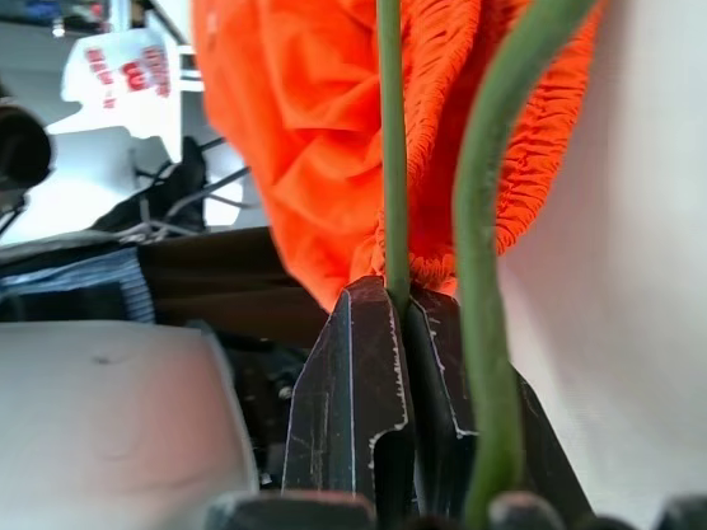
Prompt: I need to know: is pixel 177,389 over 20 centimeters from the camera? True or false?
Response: true

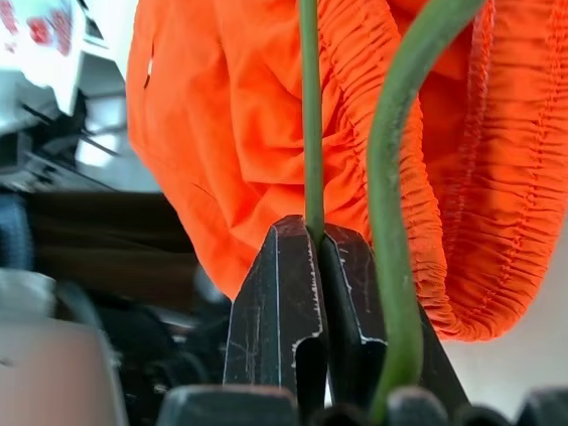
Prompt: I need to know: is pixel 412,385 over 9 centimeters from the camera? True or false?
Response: false

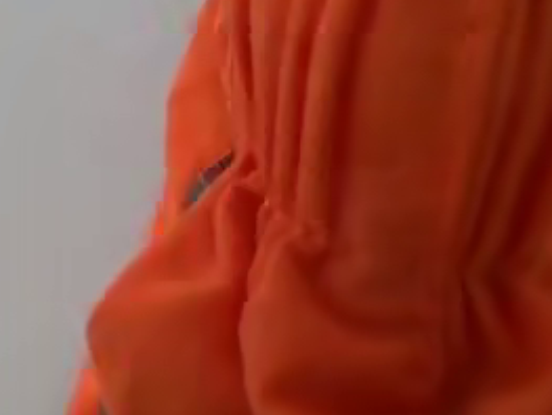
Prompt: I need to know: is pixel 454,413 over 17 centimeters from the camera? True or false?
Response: false

